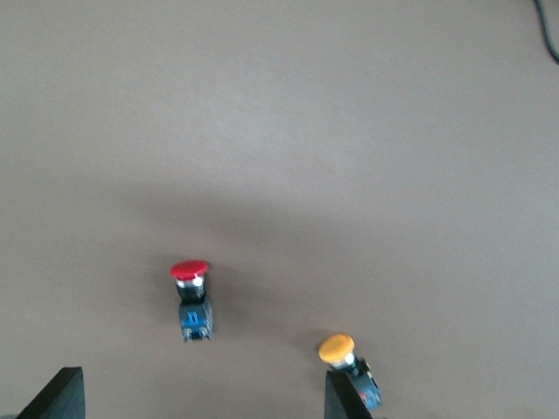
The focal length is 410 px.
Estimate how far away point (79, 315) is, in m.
0.46
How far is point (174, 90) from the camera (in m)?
0.42
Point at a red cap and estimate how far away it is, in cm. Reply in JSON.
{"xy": [188, 269], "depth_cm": 42.0}
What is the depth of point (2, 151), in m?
0.43
